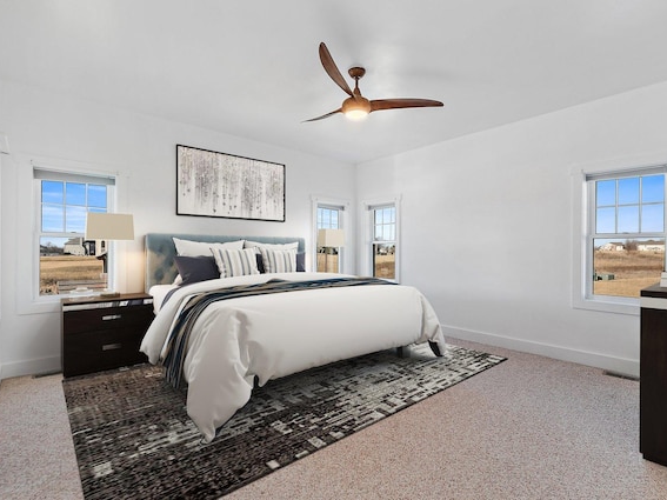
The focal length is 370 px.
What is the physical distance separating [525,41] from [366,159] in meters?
3.37

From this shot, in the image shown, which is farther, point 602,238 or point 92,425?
point 602,238

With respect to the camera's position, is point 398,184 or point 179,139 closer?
point 179,139

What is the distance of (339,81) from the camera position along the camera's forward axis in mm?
2666

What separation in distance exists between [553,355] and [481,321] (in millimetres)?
856

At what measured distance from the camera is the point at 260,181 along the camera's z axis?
503cm

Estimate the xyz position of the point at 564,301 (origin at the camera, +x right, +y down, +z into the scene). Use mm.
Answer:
(2377, 534, 3810)

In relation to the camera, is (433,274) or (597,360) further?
(433,274)

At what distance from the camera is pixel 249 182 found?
16.1 ft

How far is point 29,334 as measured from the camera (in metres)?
3.45

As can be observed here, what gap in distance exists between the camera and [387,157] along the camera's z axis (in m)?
5.65

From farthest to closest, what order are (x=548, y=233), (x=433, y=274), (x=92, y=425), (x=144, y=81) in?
(x=433, y=274) → (x=548, y=233) → (x=144, y=81) → (x=92, y=425)

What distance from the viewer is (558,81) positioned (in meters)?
3.20

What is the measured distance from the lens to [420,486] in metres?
1.76

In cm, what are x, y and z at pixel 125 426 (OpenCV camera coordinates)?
(-129, 109, 235)

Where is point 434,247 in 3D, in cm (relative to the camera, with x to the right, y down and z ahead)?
(137, -3, 504)

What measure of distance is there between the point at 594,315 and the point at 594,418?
150cm

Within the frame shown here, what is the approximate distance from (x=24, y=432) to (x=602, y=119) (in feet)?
17.0

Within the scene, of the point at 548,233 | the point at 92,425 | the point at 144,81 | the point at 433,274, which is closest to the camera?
the point at 92,425

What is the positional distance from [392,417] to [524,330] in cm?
239

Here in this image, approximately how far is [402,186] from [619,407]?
11.9 feet

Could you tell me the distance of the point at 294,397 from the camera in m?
2.80

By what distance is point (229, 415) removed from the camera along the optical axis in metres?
2.22
